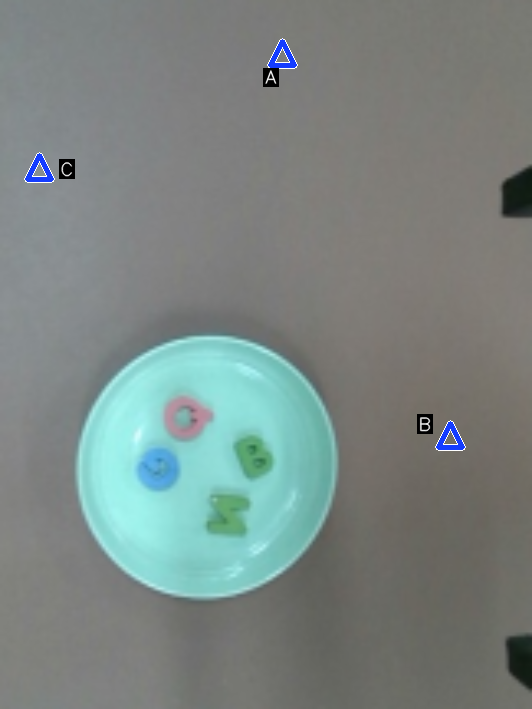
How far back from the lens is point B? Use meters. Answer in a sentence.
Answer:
The range from the camera to point B is 0.606 m.
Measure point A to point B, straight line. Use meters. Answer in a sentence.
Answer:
Point B lies at a distance from point A of about 0.345 m.
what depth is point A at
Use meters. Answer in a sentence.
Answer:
The photo places point A at a depth of 0.577 m.
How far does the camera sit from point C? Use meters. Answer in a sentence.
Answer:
The distance from the camera to point C is 0.532 m.
